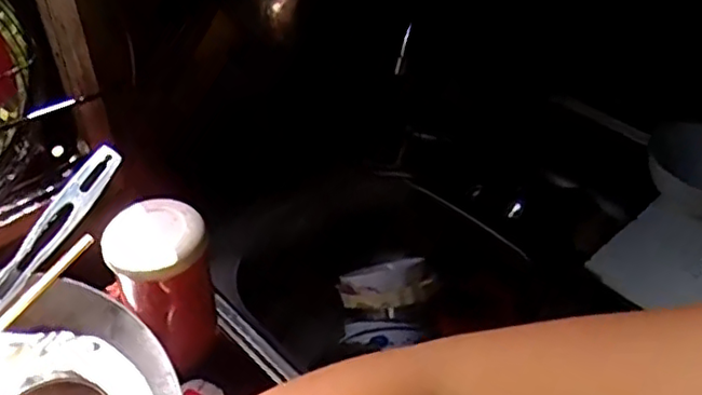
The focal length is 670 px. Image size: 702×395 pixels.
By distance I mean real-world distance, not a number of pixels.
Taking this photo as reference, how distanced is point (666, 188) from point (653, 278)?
116mm

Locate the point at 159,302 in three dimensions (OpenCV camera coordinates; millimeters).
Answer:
(-167, 92, 581)

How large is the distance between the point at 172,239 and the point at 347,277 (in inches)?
14.21

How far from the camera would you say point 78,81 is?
2.230 feet

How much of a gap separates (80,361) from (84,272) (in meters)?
0.078

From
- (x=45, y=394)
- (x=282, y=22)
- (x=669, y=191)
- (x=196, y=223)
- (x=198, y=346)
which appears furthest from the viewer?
(x=669, y=191)

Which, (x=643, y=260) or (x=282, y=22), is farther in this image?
(x=643, y=260)

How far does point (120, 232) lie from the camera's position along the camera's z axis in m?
0.561

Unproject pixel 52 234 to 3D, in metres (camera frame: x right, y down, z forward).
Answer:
(-0.243, 0.030, 0.541)

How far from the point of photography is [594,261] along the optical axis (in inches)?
33.43

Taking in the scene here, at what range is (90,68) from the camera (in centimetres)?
67.2

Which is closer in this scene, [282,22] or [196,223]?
[196,223]

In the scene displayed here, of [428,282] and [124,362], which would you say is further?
[428,282]

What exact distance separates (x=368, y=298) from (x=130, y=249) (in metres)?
0.372

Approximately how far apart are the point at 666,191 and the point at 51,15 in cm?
72.8

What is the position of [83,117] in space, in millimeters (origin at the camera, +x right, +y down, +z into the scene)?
(-284, -85, 706)

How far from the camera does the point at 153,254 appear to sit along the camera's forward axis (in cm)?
54.6

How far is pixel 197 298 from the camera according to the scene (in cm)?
63.9

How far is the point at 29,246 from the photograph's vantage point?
530mm

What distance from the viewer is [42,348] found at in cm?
53.5

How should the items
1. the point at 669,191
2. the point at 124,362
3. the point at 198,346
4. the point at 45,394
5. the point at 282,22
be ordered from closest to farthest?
the point at 45,394 < the point at 124,362 < the point at 198,346 < the point at 282,22 < the point at 669,191

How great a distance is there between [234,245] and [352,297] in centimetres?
17.8

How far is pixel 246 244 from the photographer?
0.908m
